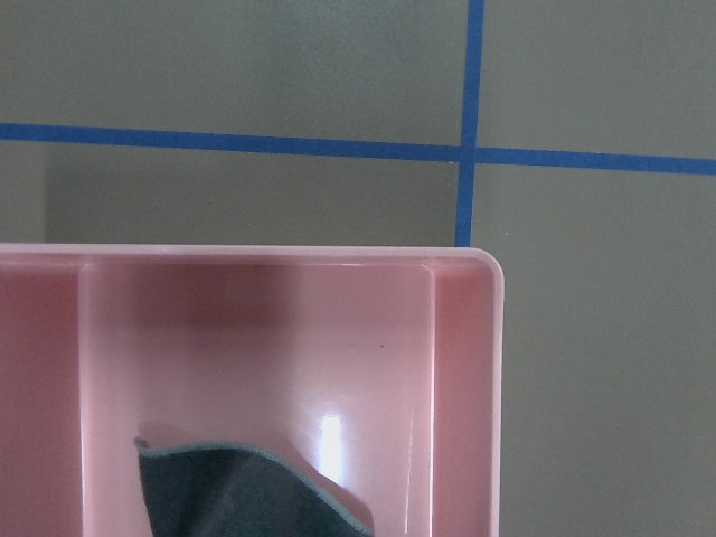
Depth to point (81, 62), please. Answer: 0.318 meters
Please give distance of point (356, 424) from point (81, 62). Answer: 0.284 meters
Is point (356, 424) in excess of 0.1 meters from the lens? Reply YES or NO. Answer: YES
At what distance from the camera does point (357, 115) appear? Answer: 0.326 meters
Looking at this photo, what's the depth of point (321, 426)? Answer: 0.330 meters
